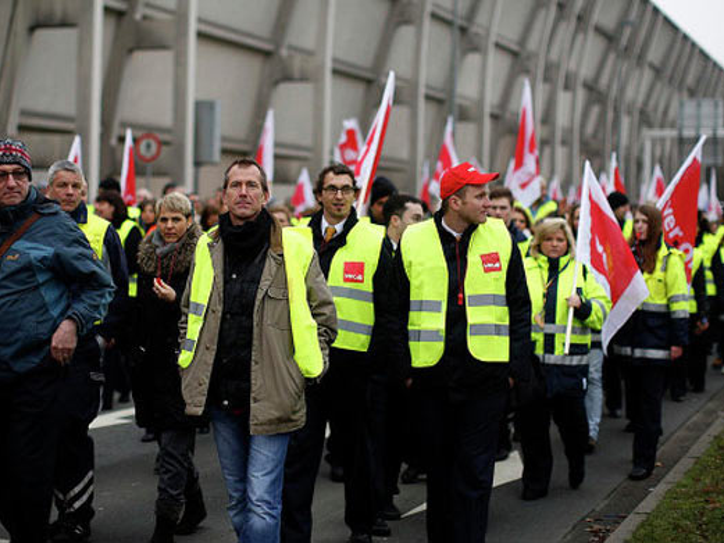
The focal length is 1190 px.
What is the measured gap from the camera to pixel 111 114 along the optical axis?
23.8m

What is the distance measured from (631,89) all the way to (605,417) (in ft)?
162

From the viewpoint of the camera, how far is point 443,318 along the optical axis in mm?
6045

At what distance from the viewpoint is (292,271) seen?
5.32 m

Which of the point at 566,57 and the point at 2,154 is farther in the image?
the point at 566,57

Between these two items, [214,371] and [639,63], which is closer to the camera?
[214,371]

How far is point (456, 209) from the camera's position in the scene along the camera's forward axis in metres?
6.14

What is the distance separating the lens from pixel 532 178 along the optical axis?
15207mm

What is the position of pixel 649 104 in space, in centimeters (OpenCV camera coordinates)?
(1551, -899, 6433)

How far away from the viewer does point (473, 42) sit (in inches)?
1504

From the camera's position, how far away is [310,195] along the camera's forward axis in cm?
2334

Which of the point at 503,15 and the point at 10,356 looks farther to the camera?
the point at 503,15

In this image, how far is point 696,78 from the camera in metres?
73.7

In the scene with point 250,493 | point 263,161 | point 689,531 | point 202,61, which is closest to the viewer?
point 250,493

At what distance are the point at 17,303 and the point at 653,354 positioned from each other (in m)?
5.15

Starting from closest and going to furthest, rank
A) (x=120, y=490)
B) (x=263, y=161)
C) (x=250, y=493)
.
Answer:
(x=250, y=493), (x=120, y=490), (x=263, y=161)

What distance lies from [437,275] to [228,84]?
2204cm

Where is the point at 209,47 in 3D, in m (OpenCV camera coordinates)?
(-3.40, -4.98, 26.48)

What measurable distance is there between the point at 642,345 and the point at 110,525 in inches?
164

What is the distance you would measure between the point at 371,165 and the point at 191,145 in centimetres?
1431

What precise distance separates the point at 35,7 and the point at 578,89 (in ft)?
104

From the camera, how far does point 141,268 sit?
718 cm

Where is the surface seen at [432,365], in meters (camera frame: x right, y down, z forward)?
(0.36, 0.48, 6.01)
